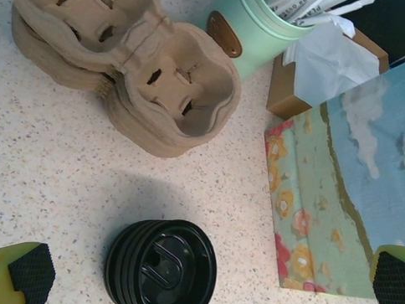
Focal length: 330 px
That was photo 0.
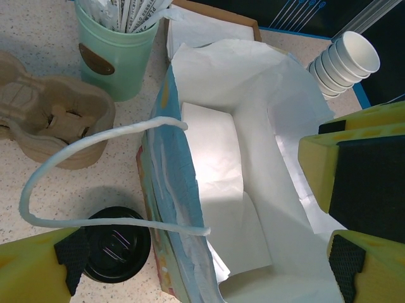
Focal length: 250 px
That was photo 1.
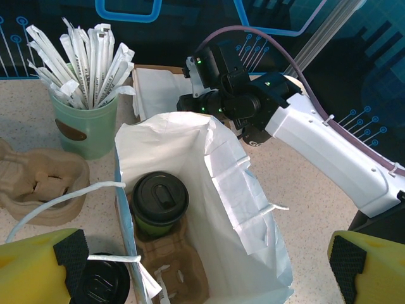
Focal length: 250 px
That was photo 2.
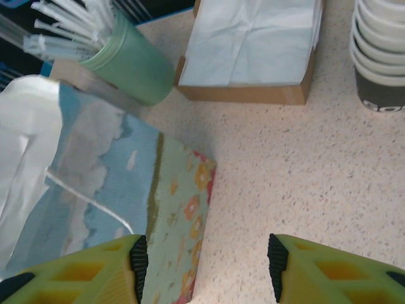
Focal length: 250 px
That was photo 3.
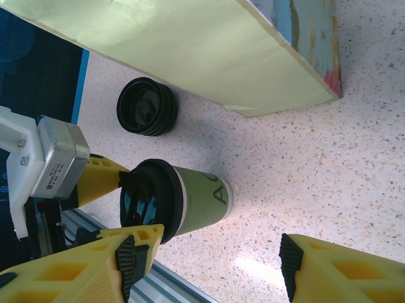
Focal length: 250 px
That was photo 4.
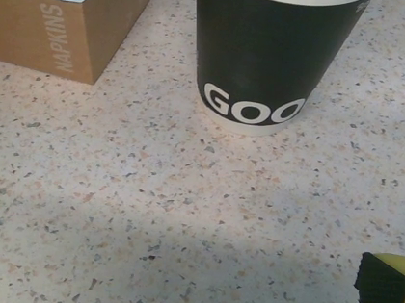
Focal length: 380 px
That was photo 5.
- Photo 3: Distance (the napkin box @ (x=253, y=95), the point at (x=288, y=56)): 0.070 metres.
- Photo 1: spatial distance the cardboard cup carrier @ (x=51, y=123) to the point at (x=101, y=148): 0.077 metres.
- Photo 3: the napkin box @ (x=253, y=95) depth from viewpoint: 0.369 metres.
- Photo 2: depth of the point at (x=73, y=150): 0.465 metres.
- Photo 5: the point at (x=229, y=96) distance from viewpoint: 0.199 metres.
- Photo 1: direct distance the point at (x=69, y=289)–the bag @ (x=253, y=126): 0.239 metres.
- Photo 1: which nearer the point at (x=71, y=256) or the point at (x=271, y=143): The point at (x=71, y=256).
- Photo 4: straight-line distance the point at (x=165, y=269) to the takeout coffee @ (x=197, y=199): 0.197 metres.
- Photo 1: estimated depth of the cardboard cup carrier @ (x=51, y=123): 0.326 metres.
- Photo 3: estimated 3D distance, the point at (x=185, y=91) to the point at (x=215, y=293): 0.317 metres.
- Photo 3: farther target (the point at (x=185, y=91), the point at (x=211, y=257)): The point at (x=185, y=91).
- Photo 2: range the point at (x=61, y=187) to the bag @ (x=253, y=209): 0.316 metres.
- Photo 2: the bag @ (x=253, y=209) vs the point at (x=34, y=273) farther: The bag @ (x=253, y=209).
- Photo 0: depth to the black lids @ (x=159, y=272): 0.298 metres.
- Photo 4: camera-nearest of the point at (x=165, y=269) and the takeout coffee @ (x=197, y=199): The takeout coffee @ (x=197, y=199).
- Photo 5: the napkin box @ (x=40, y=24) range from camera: 0.202 metres.
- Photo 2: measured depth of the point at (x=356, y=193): 0.309 metres.
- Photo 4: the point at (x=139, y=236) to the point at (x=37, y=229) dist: 0.071 metres.
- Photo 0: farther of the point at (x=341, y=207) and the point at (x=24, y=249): The point at (x=341, y=207).
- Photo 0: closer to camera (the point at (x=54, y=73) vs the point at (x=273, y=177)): The point at (x=54, y=73).
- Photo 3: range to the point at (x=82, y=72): 0.661 metres.
